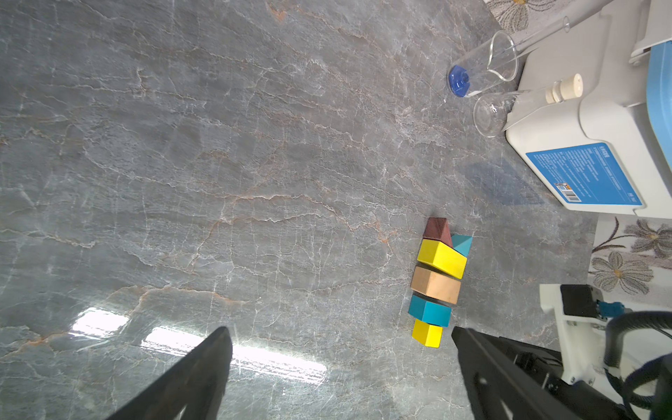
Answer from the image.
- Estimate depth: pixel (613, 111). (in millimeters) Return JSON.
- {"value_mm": 288}
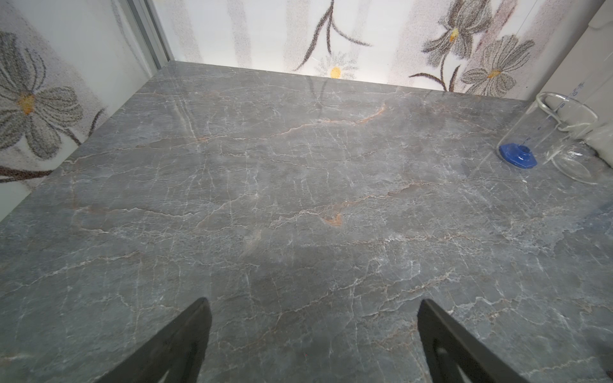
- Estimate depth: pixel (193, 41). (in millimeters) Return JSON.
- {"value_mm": 374}
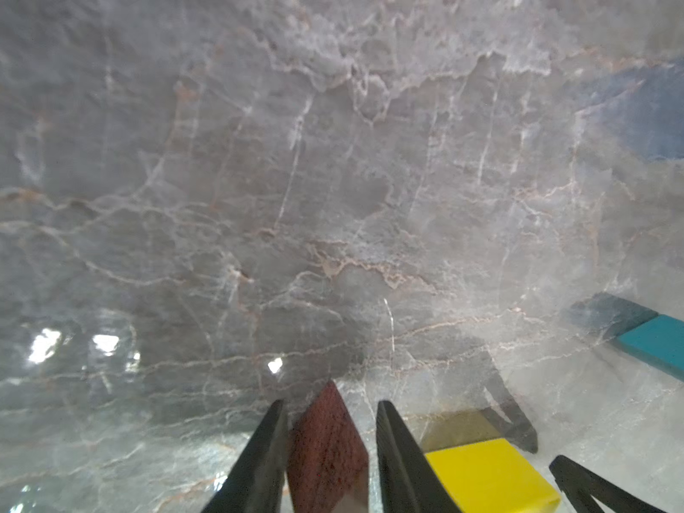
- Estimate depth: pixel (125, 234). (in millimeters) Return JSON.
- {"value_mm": 61}
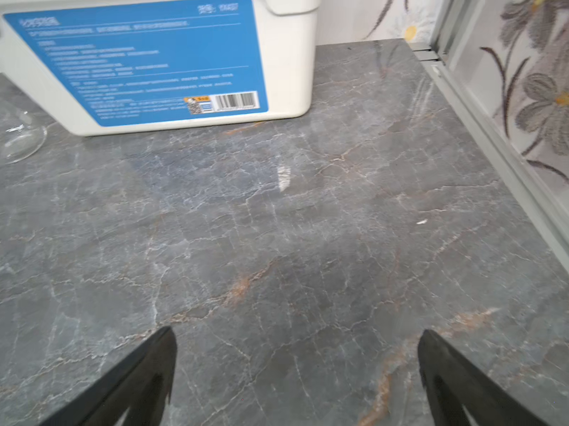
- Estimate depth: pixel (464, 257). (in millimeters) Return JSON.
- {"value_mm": 182}
